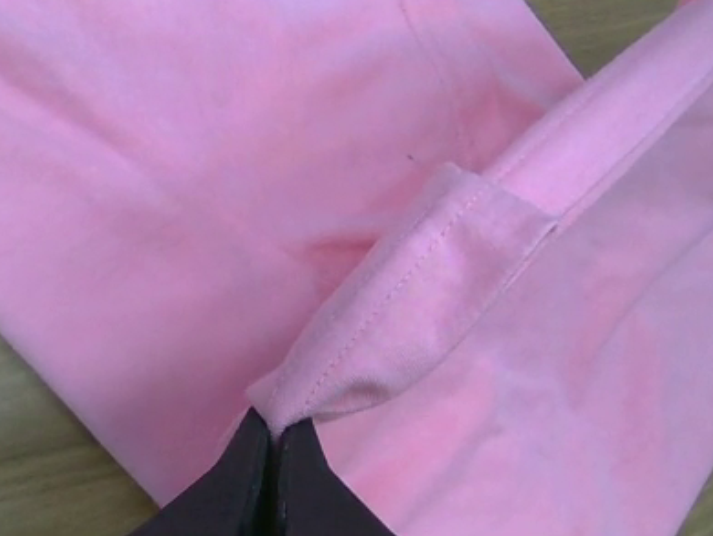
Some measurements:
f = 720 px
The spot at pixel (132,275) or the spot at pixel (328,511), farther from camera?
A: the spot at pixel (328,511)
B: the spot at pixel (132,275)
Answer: B
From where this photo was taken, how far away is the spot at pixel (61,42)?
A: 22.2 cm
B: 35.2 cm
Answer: A
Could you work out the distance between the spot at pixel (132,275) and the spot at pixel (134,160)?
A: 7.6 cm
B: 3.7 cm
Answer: B
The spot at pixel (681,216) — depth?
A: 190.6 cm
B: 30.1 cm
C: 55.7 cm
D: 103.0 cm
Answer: B
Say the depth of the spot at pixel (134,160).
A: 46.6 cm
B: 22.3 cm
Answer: B
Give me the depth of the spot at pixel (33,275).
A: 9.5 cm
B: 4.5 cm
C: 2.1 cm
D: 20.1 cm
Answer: D
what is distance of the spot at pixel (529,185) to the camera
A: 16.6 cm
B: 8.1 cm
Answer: A
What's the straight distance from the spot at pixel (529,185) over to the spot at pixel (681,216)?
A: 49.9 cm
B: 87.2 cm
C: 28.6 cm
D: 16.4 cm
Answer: D
